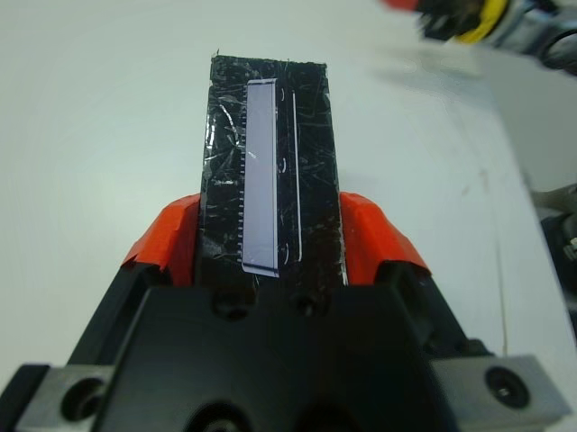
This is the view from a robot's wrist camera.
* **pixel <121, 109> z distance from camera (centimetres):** 24.8
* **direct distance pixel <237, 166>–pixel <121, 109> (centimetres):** 19.4
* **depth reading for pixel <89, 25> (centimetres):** 30.9
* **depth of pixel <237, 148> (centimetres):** 12.4
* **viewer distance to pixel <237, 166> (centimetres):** 12.1
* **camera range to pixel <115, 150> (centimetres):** 22.4
